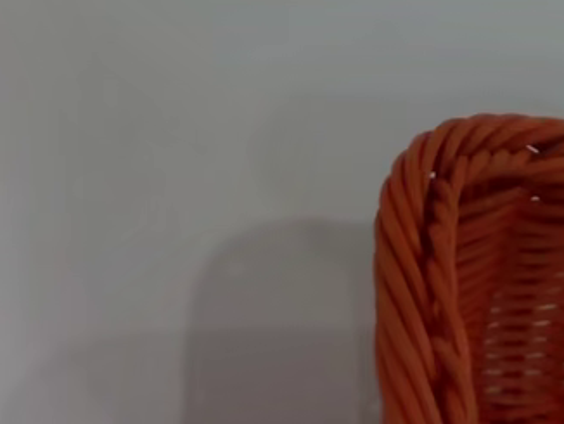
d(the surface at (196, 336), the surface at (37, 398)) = 5cm
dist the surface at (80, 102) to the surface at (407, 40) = 11cm
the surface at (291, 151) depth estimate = 32cm
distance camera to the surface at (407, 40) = 34cm
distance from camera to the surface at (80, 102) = 32cm
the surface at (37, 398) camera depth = 27cm
